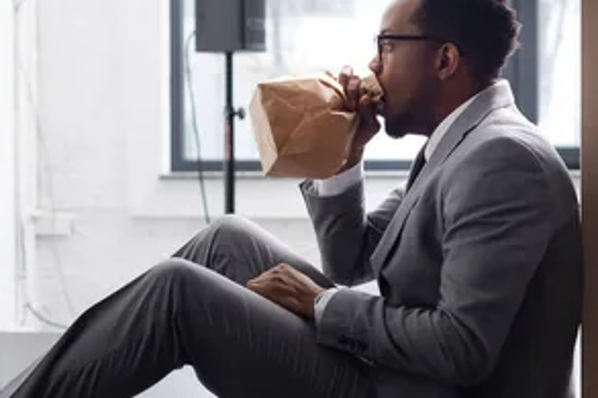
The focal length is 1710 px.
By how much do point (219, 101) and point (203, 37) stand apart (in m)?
0.91

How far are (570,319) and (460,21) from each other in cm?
51

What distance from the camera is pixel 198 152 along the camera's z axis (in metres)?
6.90

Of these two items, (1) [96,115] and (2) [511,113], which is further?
(1) [96,115]

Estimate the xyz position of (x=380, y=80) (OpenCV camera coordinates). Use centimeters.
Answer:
(14, -20, 284)

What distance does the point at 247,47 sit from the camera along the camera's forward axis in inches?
240

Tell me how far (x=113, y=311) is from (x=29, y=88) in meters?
4.36

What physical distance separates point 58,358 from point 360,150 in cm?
65

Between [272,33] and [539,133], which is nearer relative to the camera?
[539,133]

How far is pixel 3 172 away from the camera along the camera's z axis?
21.8 ft

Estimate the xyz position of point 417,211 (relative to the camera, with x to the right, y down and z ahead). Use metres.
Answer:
(0.19, 0.02, 2.72)

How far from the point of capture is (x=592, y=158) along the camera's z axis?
2786 mm

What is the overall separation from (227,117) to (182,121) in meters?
1.05

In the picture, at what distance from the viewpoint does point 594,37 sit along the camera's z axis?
2798mm

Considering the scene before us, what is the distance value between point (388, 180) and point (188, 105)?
35.8 inches

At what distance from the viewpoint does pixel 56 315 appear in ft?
22.9

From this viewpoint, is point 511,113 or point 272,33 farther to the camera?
point 272,33

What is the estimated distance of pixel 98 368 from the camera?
2.65 metres

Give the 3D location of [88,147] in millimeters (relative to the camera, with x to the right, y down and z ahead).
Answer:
(-851, -207, 6945)

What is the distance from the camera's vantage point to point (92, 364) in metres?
2.65

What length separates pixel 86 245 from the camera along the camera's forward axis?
22.8 ft
